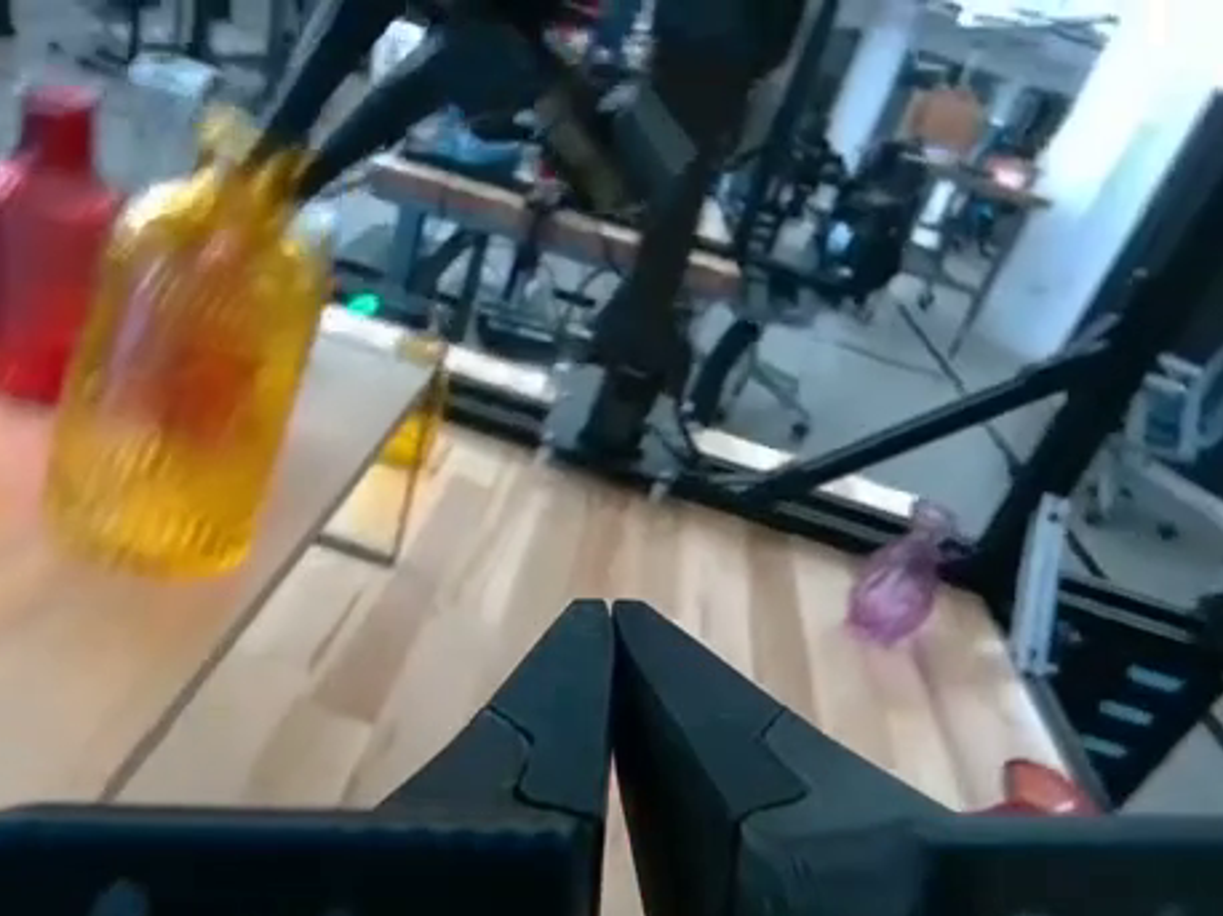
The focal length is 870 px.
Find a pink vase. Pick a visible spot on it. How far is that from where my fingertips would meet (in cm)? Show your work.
Where the fingertips would meet: at (620, 640), depth ≈ 11.0 cm
Pink vase: at (893, 596), depth ≈ 65.7 cm
Ahead = object depth - fingertip depth = 65.7 - 11.0 = 54.7 cm
Right of the fingertips ≈ 25.9 cm
Down from the fingertips ≈ 6.3 cm
Straight-line distance = √(ahead² + right² + down²) = √(54.7² + 25.9² + 6.3²) = 60.8 cm
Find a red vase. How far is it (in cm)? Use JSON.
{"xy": [44, 198], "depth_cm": 32.2}
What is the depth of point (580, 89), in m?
0.27
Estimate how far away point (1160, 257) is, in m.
0.65
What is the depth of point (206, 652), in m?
0.28
